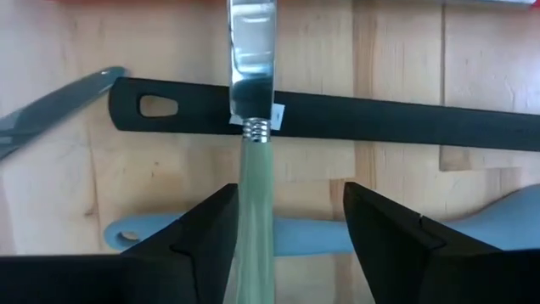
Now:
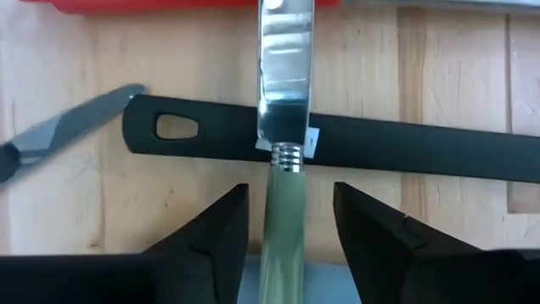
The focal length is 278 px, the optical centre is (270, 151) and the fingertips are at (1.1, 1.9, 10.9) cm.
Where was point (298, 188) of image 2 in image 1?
[265, 156]
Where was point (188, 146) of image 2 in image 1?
[169, 123]
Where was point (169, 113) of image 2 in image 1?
[150, 93]
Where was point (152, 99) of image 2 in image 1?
[134, 81]
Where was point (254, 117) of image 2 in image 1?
[226, 96]
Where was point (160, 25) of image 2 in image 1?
[135, 10]
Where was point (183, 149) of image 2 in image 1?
[165, 125]
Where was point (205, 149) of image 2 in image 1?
[184, 125]
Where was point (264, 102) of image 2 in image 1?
[236, 79]
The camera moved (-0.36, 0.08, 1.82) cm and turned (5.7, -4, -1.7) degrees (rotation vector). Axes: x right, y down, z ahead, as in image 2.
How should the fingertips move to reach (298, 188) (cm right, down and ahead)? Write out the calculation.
Same point in image 1: (265, 156)
Lens distortion: small
With the camera's turn undone = (265, 156) rotated by (-5.7, 4, 1.7) degrees = (284, 184)
Disparity in x = 284 − 298 = -14 px
Pixels from centre = 284 − 270 = 14 px
Depth = (focal length × move right − pixels from centre × move ahead) / disparity = (278 × (-0.36) − 14 × 1.82) / (-14) = (-100.08 − 25.48) / (-14) = -125.56 / (-14) = 9.0 cm
Right of the camera = (x − centre x) × depth / focal length = (298 − 270) × 9.0 / 278 = 0.9 cm
Down from the camera = (y − centre y) × depth / focal length = (188 − 151) × 9.0 / 278 = 1.2 cm
Offset = (right, down, depth) − fingertips = (0.9, 1.2, 9.0) − (1.1, 1.9, 10.9) = (-0.2, -0.7, -1.9) cm
Would the fingertips close on that exact spot? maybe
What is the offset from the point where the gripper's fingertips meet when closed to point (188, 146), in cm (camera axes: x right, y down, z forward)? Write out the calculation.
Same point in image 1: (169, 123)
Lens distortion: small
With the camera's turn undone = (169, 123) rotated by (-5.7, 4, 1.7) degrees = (191, 148)
Disparity in x = 191 − 188 = 3 px, too small to triangulate
Depth by eye ≈ 11.3 cm
Right of the camera = (x − centre x) × depth / focal length = (188 − 270) × 11.3 / 278 = -3.3 cm
Down from the camera = (y − centre y) × depth / focal length = (146 − 151) × 11.3 / 278 = -0.2 cm
Offset = (right, down, depth) − fingertips = (-3.3, -0.2, 11.3) − (1.1, 1.9, 10.9) = (-4.4, -2.1, 0.4) cm
Would the fingertips close on that exact spot? maybe
